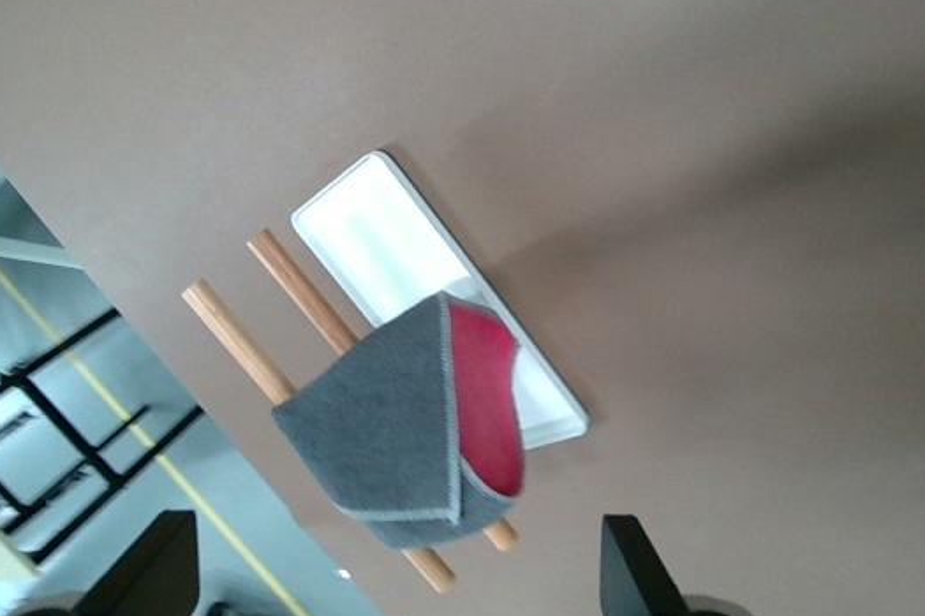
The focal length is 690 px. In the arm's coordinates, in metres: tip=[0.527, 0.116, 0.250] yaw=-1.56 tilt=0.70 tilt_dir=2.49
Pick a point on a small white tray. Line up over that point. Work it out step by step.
Small white tray: at (404, 266)
Going straight down, the gripper lands at: (648, 130)
Gap right in the image ~ -0.148 m
Gap up in the image ~ -0.126 m
Image right, in the arm's axes = (cos(yaw), sin(yaw)) = (cos(-1.56), sin(-1.56)) = (0.011, -1.000)
Image up, in the arm's axes = (-sin(yaw), cos(yaw)) = (1.000, 0.011)
Move = gap right * image right + gap up * image up = -0.148 * (0.011, -1.000) + (-0.126) * (1.000, 0.011) = (-0.128, 0.147) m
Goal = tip + move = (0.527, 0.116) + (-0.128, 0.147) = (0.399, 0.263) m
Length of the move = sqrt((-0.128)**2 + 0.147**2) = 0.195 m
Already lined up (within 0.02 m)? 0.195 >= 0.02, so no
